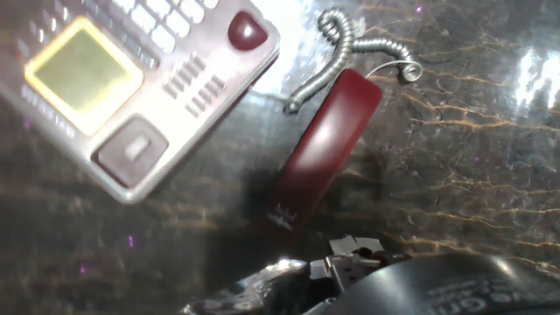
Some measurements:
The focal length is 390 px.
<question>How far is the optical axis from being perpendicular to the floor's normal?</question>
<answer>82 deg.</answer>
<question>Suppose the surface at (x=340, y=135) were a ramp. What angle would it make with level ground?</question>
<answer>5 deg.</answer>
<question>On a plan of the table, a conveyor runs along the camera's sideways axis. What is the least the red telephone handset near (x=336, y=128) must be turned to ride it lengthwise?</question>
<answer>59 deg.</answer>
